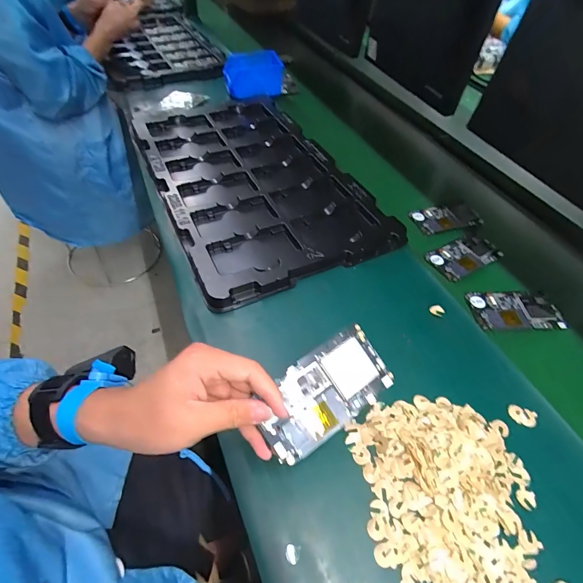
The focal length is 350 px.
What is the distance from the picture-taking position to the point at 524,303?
0.502m

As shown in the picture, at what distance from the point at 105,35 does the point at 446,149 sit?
92.7cm

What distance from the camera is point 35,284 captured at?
4.732ft

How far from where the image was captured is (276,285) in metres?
0.486

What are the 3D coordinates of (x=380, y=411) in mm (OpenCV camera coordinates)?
(100, 134, 389)

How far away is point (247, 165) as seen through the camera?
2.196ft

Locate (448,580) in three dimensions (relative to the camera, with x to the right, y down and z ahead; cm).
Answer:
(13.4, 24.6, 29.7)

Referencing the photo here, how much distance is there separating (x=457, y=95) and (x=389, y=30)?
9.42 inches

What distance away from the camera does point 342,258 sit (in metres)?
0.527

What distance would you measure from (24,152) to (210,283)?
84.3cm

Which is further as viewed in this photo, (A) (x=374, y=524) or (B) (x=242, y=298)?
(B) (x=242, y=298)

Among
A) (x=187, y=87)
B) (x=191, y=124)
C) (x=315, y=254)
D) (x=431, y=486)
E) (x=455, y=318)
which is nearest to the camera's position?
(x=431, y=486)

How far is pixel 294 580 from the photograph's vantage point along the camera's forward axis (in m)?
0.300

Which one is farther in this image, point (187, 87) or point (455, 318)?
point (187, 87)

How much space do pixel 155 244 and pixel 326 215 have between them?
47.11 inches

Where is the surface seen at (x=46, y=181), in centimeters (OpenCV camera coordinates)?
(-69.9, -31.6, 99.5)

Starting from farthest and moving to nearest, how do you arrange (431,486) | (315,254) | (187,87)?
(187,87) > (315,254) > (431,486)

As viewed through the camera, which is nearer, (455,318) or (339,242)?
(455,318)

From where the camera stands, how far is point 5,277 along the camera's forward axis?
1417mm

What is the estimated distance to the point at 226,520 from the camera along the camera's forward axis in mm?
679

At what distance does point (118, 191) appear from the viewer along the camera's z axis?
3.653 ft

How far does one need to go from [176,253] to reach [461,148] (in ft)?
2.230

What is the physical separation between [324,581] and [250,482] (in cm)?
10.0
